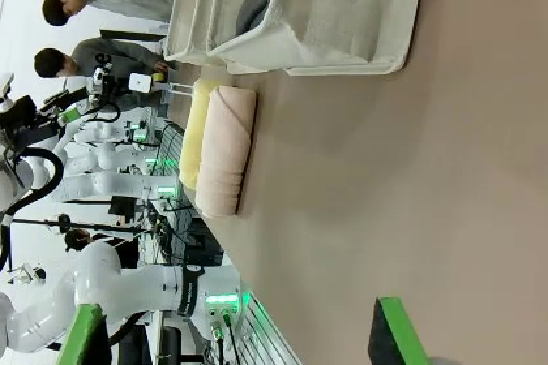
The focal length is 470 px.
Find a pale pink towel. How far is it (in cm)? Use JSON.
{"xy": [226, 144], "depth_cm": 73.4}
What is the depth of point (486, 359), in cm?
26.3
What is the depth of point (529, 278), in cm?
24.1
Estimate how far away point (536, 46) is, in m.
0.246
